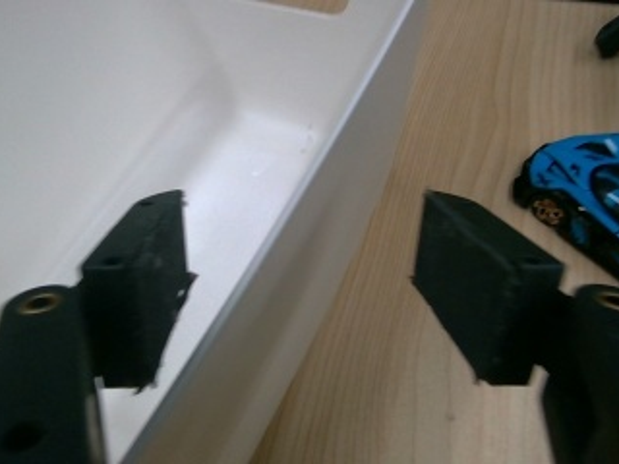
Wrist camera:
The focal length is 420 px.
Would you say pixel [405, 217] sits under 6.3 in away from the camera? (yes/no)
no
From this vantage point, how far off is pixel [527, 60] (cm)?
approximately 32.8 cm
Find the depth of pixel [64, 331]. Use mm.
approximately 62 mm
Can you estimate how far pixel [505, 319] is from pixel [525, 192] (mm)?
approximately 202 mm
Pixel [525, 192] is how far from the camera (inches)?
approximately 10.1 in
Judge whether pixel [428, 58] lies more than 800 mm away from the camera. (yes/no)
no
